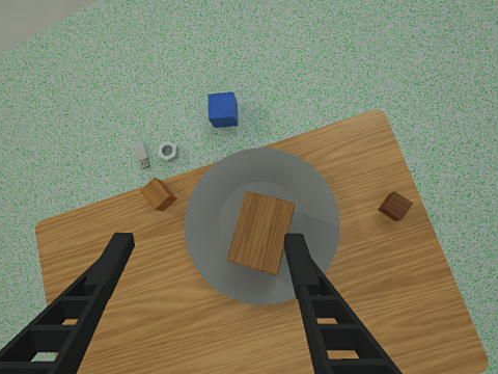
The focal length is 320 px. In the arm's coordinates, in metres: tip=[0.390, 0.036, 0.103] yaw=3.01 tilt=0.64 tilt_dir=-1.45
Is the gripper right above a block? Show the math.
Block: pixel (260, 233)
Where the gripper would land if it went straight down: (254, 240)
Gap right in the picture ≈ 0.006 m
Gap up in the picture ≈ 0.007 m
Picture right, in the arm's axes = (cos(yaw), sin(yaw)) = (cos(3.01), sin(3.01)) = (-0.991, 0.131)
Picture up, in the arm's axes = (-sin(yaw), cos(yaw)) = (-0.131, -0.991)
Move = gap right × picture right + gap up × picture up = 0.006 × (-0.991, 0.131) + 0.007 × (-0.131, -0.991) = (-0.007, -0.006) m
Goal = tip + move = (0.390, 0.036) + (-0.007, -0.006) = (0.383, 0.030) m
Distance to move = √((-0.007)² + (-0.006)²) = 0.009 m
Lined up (within 0.02 m)? 0.009 < 0.02, so yes
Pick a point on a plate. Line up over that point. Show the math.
Plate: pixel (222, 211)
Where the gripper would land if it went straight down: (254, 240)
Gap right in the picture ≈ -0.053 m
Gap up in the picture ≈ 0.038 m
Picture right, in the arm's axes = (cos(yaw), sin(yaw)) = (cos(3.01), sin(3.01)) = (-0.991, 0.131)
Picture up, in the arm's axes = (-sin(yaw), cos(yaw)) = (-0.131, -0.991)
Move = gap right × picture right + gap up × picture up = -0.053 × (-0.991, 0.131) + 0.038 × (-0.131, -0.991) = (0.048, -0.045) m
Goal = tip + move = (0.390, 0.036) + (0.048, -0.045) = (0.438, -0.009) m
Distance to move = √(0.048² + (-0.045)²) = 0.066 m
Lined up before moving (within 0.02 m)? 0.066 ≥ 0.02, so no
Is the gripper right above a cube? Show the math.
Cube: pixel (395, 206)
Where the gripper would land if it went straight down: (254, 240)
Gap right in the picture ≈ 0.165 m
Gap up in the picture ≈ 0.041 m
Picture right, in the arm's axes = (cos(yaw), sin(yaw)) = (cos(3.01), sin(3.01)) = (-0.991, 0.131)
Picture up, in the arm's axes = (-sin(yaw), cos(yaw)) = (-0.131, -0.991)
Move = gap right × picture right + gap up × picture up = 0.165 × (-0.991, 0.131) + 0.041 × (-0.131, -0.991) = (-0.169, -0.019) m
Goal = tip + move = (0.390, 0.036) + (-0.169, -0.019) = (0.221, 0.017) m
Distance to move = √((-0.169)² + (-0.019)²) = 0.170 m
Lined up (within 0.02 m)? 0.170 ≥ 0.02, so no
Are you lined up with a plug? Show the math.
Plug: pixel (142, 154)
Where the gripper would land if it went straight down: (254, 240)
Gap right in the picture ≈ -0.172 m
Gap up in the picture ≈ 0.121 m
Picture right, in the arm's axes = (cos(yaw), sin(yaw)) = (cos(3.01), sin(3.01)) = (-0.991, 0.131)
Picture up, in the arm's axes = (-sin(yaw), cos(yaw)) = (-0.131, -0.991)
Move = gap right × picture right + gap up × picture up = -0.172 × (-0.991, 0.131) + 0.121 × (-0.131, -0.991) = (0.155, -0.142) m
Goal = tip + move = (0.390, 0.036) + (0.155, -0.142) = (0.545, -0.106) m
Distance to move = √(0.155² + (-0.142)²) = 0.210 m
Lined up (within 0.02 m)? 0.210 ≥ 0.02, so no
